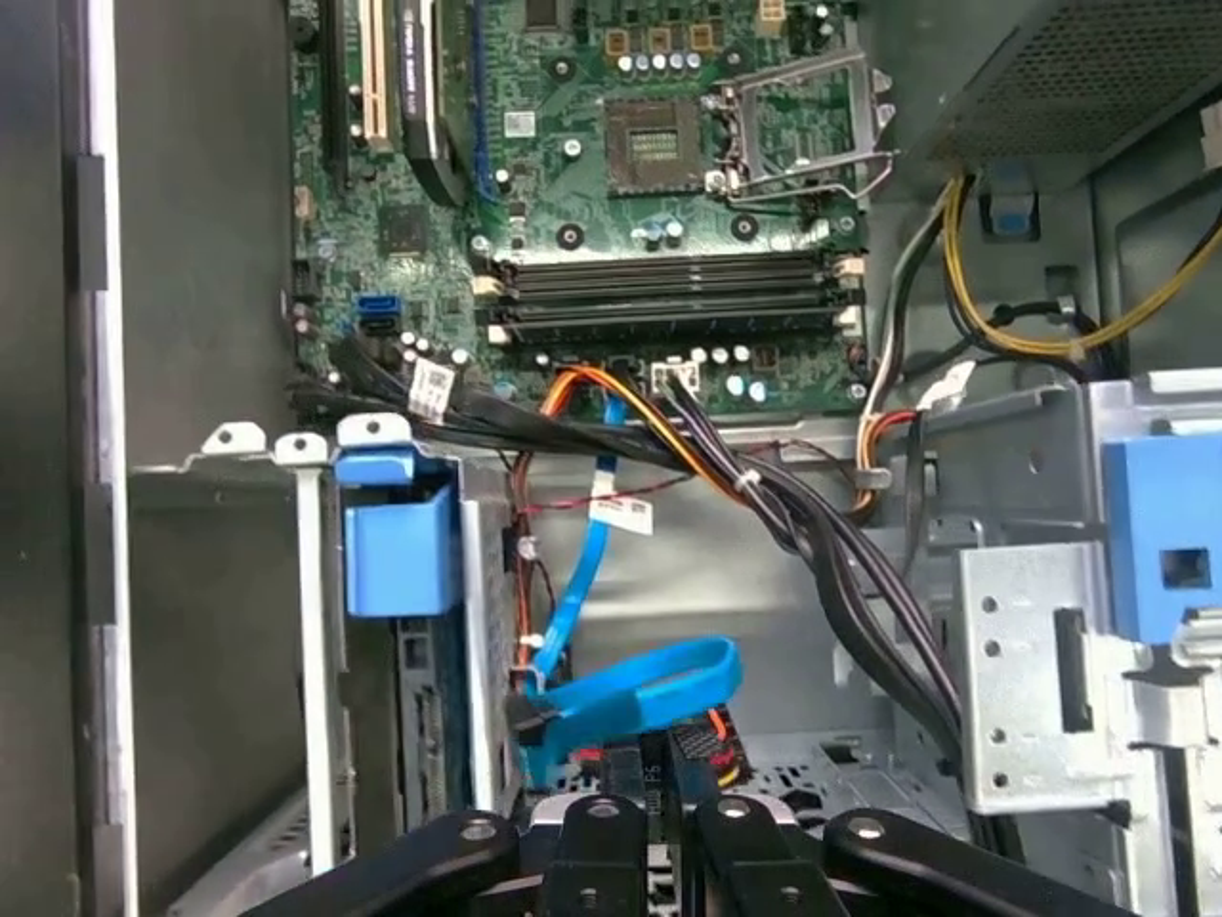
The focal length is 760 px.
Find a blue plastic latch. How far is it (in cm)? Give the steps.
Location: (1159, 478)
Endpoints: (1161, 436), (1168, 642)
Span in pixels = √((1168 − 1161)² + (642 − 436)²) = 206 px
True span ≈ 4.5 cm
Distance from the camera = focal length × true span ÷ span in pixels = 760 × 4.5 ÷ 206 = 16.6 cm
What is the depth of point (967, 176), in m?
0.312
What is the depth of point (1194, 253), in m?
0.258
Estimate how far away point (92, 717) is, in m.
0.167
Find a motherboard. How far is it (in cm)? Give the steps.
Location: (621, 186)
Endpoints: (294, 204), (863, 211)
Span in pixels = √((863 − 294)² + (211 − 204)²) = 569 px
True span ≈ 24.4 cm
Distance from the camera = focal length × true span ÷ span in pixels = 760 × 24.4 ÷ 569 = 32.6 cm
